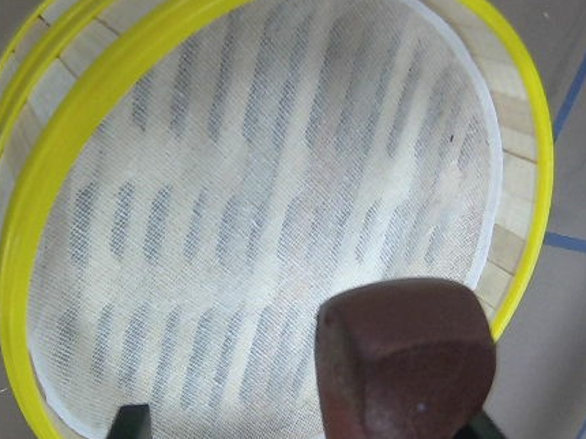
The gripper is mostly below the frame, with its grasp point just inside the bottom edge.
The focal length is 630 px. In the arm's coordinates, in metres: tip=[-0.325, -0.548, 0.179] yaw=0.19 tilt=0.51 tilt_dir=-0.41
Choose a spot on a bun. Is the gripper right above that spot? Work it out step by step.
Bun: at (408, 406)
Spot straight below the gripper: (174, 268)
Error right in the picture ≈ 0.014 m
Error up in the picture ≈ 0.023 m, ignoring height (the point only appears below the landing spot because of the viewpoint)
Picture right, in the arm's axes = (cos(yaw), sin(yaw)) = (cos(0.19), sin(0.19)) = (0.982, 0.189)
Picture up, in the arm's axes = (-sin(yaw), cos(yaw)) = (-0.189, 0.982)
Move = error right × picture right + error up × picture up = 0.014 × (0.982, 0.189) + 0.023 × (-0.189, 0.982) = (0.009, 0.025) m
New position = tip + move = (-0.325, -0.548) + (0.009, 0.025) = (-0.316, -0.523) m
Length of the move = √(0.009² + 0.025²) = 0.027 m
Lined up (within 0.02 m)? 0.027 ≥ 0.02, so no
